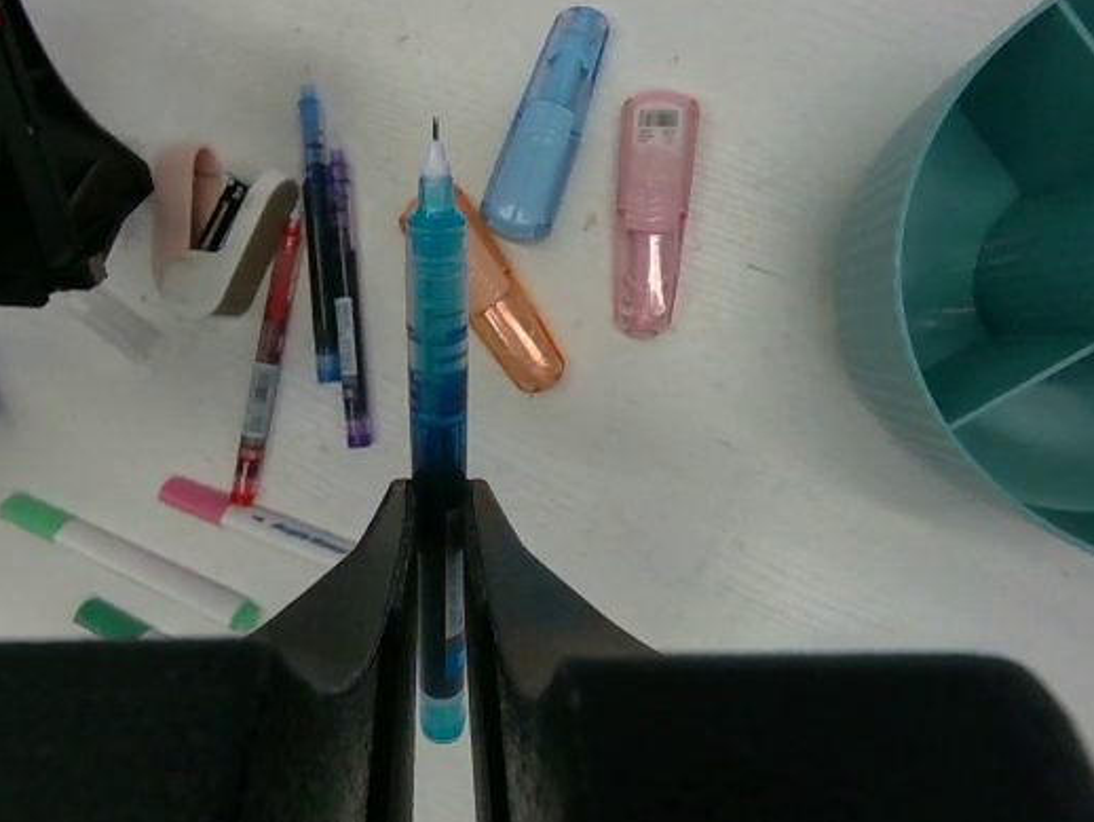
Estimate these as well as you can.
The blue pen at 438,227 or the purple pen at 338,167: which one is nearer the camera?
The blue pen, it seems.
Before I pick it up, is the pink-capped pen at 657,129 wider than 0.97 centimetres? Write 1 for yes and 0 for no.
1
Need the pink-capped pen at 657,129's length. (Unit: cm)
Around 8.6 centimetres, longest side.
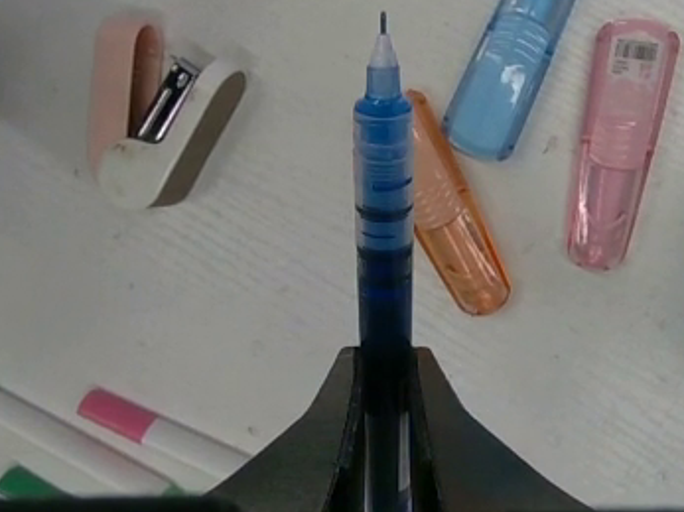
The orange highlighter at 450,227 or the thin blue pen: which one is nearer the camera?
The thin blue pen, it seems.
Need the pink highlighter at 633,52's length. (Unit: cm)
Around 8.5 centimetres, longest side.
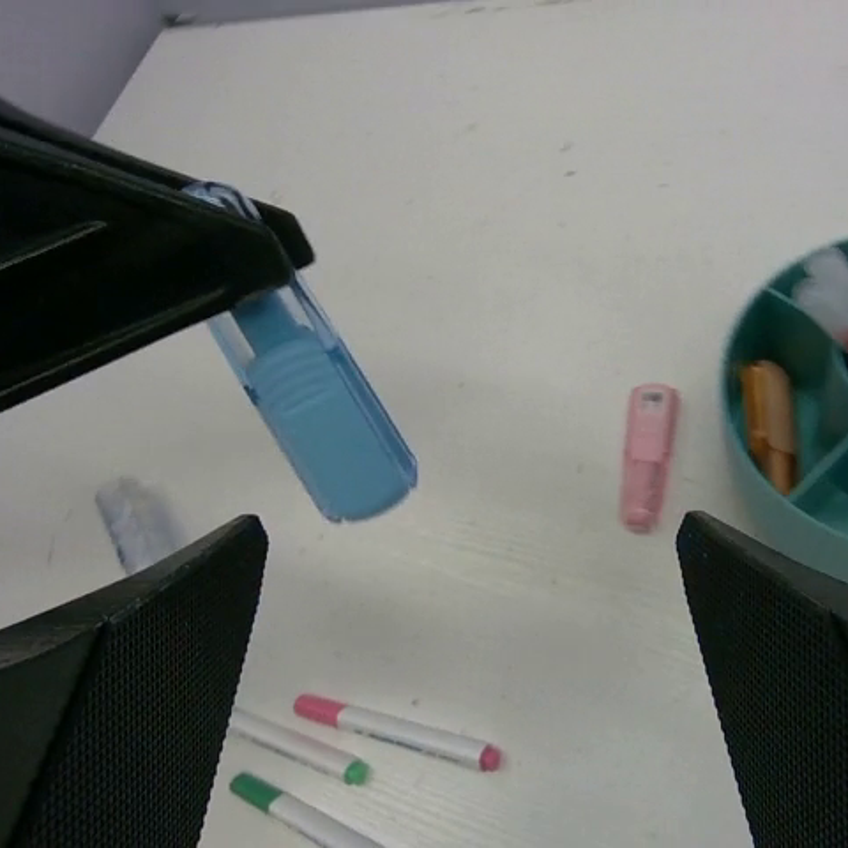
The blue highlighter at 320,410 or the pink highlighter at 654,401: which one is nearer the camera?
The blue highlighter, it seems.
